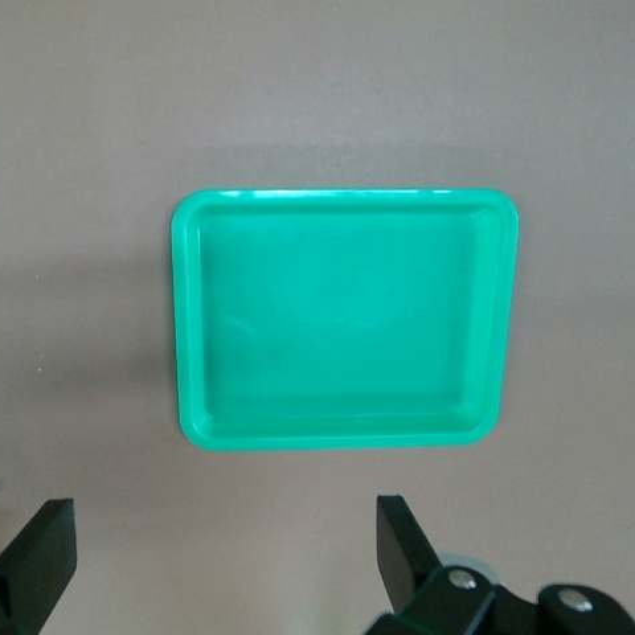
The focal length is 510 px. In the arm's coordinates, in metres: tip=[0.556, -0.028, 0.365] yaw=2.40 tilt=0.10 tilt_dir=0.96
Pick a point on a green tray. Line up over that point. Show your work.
Green tray: at (343, 319)
Where the gripper would land: (240, 299)
Gap right in the picture ≈ 0.106 m
Gap up in the picture ≈ -0.022 m
Picture right, in the arm's axes = (cos(yaw), sin(yaw)) = (cos(2.40), sin(2.40)) = (-0.737, 0.675)
Picture up, in the arm's axes = (-sin(yaw), cos(yaw)) = (-0.675, -0.737)
Move = gap right × picture right + gap up × picture up = 0.106 × (-0.737, 0.675) + (-0.022) × (-0.675, -0.737) = (-0.063, 0.088) m
New position = tip + move = (0.556, -0.028) + (-0.063, 0.088) = (0.493, 0.060) m
Length of the move = √((-0.063)² + 0.088²) = 0.108 m
Lined up before moving (within 0.02 m)? 0.108 ≥ 0.02, so no
